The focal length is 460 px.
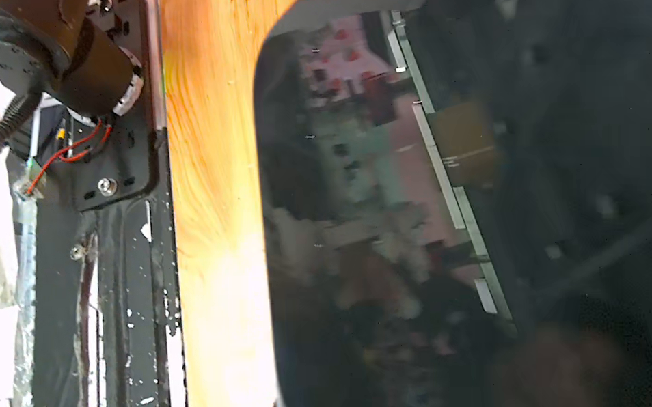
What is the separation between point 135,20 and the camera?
409mm

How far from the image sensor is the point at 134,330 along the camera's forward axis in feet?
1.096

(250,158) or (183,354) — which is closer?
(183,354)

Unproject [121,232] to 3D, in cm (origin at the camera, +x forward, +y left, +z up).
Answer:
(35.8, 15.8, -1.9)

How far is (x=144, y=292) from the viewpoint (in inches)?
13.39

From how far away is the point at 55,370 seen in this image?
0.338 metres

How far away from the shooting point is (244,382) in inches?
12.05

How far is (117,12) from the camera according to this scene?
418 mm

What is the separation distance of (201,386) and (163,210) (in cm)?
12.2

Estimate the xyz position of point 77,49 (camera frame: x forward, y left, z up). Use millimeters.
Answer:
(326, 182, 107)

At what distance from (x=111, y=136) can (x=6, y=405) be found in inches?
7.61

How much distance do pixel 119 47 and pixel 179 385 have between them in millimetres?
274

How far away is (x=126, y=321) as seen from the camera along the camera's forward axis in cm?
33.7

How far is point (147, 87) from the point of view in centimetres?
38.8

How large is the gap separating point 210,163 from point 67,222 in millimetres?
123

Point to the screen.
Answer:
(607,214)
